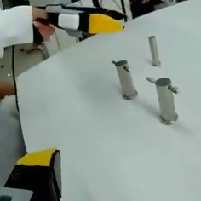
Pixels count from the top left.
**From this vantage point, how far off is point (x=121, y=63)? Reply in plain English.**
11 inches or so.

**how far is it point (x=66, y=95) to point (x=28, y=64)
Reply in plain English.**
That's roughly 115 inches.

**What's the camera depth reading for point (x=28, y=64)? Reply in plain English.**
I'd estimate 117 inches.

